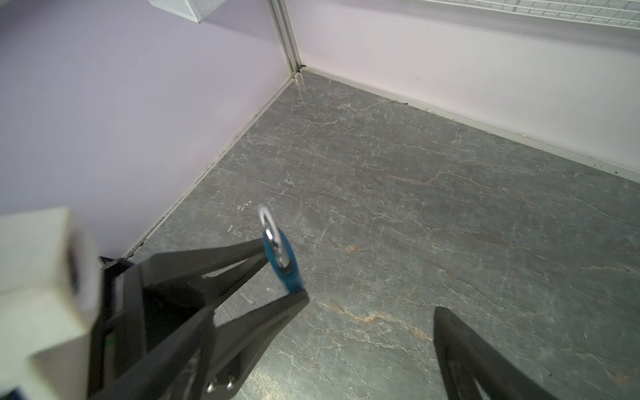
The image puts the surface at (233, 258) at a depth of 0.15 m.
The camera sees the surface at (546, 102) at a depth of 0.42 m.
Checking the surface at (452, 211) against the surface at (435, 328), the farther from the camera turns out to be the surface at (452, 211).
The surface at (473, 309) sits 0.35 m from the camera.
